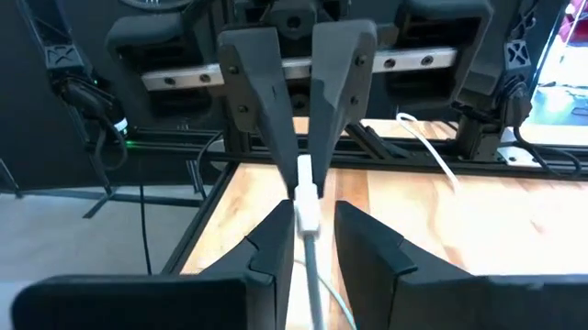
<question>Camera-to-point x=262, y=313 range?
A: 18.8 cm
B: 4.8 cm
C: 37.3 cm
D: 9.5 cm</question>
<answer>B: 4.8 cm</answer>
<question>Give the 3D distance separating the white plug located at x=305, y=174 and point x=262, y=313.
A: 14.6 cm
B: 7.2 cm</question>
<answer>B: 7.2 cm</answer>
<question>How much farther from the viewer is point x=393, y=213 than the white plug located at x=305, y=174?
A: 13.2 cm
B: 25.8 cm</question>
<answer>B: 25.8 cm</answer>
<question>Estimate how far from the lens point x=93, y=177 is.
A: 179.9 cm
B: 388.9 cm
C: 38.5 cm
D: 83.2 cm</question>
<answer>A: 179.9 cm</answer>
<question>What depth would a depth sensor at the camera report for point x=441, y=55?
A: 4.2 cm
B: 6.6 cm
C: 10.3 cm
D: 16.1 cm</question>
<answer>D: 16.1 cm</answer>
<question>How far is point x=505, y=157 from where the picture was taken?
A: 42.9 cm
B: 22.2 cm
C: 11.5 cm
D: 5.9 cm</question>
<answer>A: 42.9 cm</answer>
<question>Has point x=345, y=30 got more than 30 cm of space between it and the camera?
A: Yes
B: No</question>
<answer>B: No</answer>
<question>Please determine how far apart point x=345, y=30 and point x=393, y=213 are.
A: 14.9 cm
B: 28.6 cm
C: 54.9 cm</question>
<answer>B: 28.6 cm</answer>
